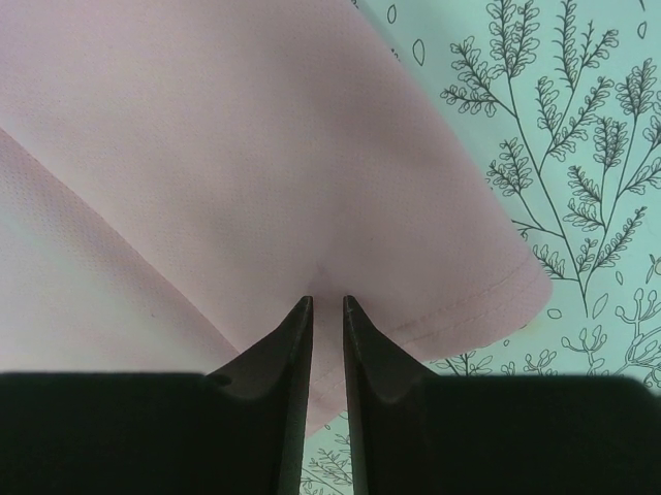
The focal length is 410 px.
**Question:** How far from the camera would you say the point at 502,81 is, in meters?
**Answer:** 0.123

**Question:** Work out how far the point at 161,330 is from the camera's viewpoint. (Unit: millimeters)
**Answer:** 156

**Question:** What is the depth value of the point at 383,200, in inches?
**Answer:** 5.3

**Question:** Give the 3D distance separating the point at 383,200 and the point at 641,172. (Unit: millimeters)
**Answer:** 87

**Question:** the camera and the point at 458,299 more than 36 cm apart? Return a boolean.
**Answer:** False

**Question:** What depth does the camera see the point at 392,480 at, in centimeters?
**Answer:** 5.2

